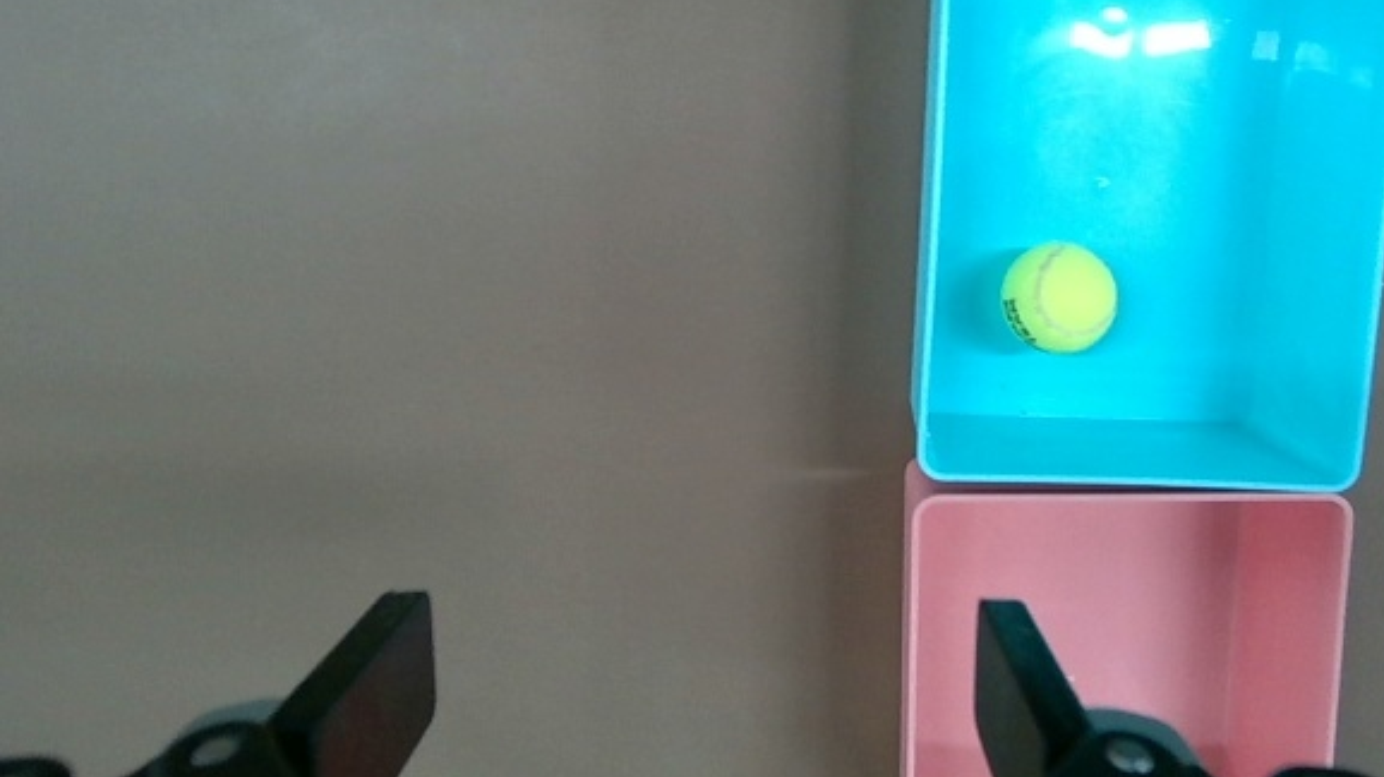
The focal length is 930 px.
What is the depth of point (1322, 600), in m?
0.53
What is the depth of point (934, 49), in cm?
52.5
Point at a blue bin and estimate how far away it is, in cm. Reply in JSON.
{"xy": [1169, 75], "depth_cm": 57.2}
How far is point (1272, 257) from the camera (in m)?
0.58
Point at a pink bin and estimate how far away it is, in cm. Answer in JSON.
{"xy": [1186, 607], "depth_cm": 60.8}
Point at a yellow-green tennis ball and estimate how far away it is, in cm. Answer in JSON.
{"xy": [1058, 288], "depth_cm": 52.6}
